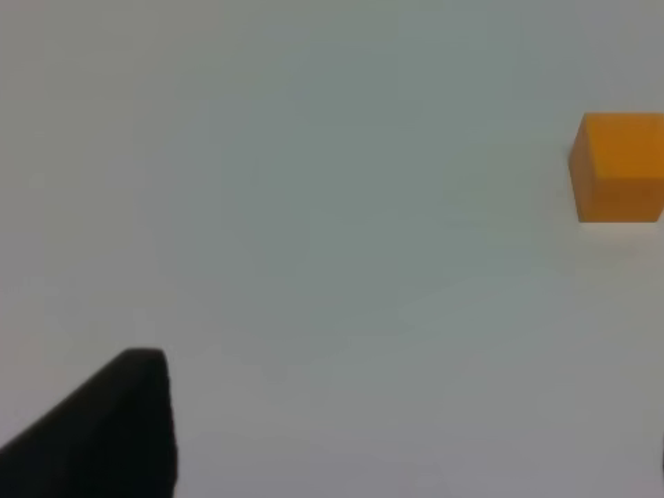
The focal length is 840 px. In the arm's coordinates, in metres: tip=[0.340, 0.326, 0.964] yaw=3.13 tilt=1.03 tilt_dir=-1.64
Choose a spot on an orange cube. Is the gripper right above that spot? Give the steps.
Orange cube: pixel (623, 168)
Going straight down, the gripper lands: below the picture
Error right in the picture ≈ 0.112 m
Error up in the picture ≈ 0.174 m
Picture right, in the arm's axes = (cos(yaw), sin(yaw)) = (cos(3.13), sin(3.13)) = (-1.000, 0.012)
Picture up, in the arm's axes = (-sin(yaw), cos(yaw)) = (-0.012, -1.000)
Move = error right · picture right + error up · picture up = 0.112 · (-1.000, 0.012) + 0.174 · (-0.012, -1.000) = (-0.114, -0.173) m
New position = tip + move = (0.340, 0.326) + (-0.114, -0.173) = (0.226, 0.153) m
Length of the move = √((-0.114)² + (-0.173)²) = 0.207 m
Lined up (within 0.02 m)? 0.207 ≥ 0.02, so no
